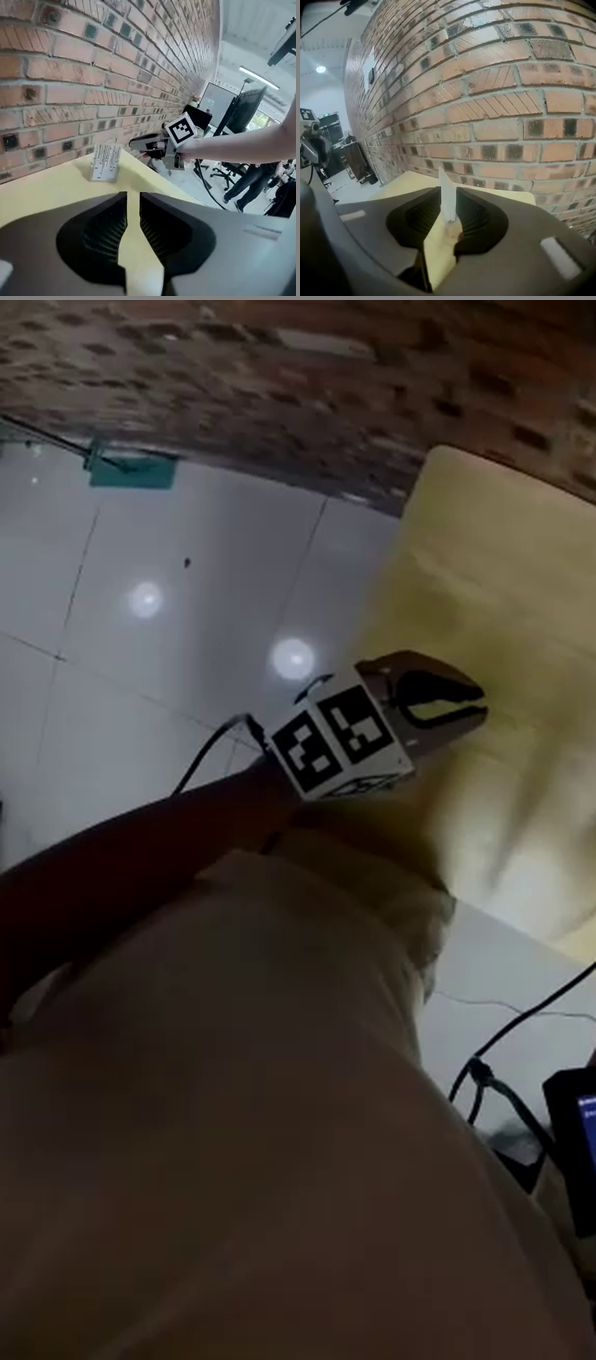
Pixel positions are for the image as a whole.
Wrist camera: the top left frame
Edge to edge, the card at [105, 163] spans 84 millimeters.
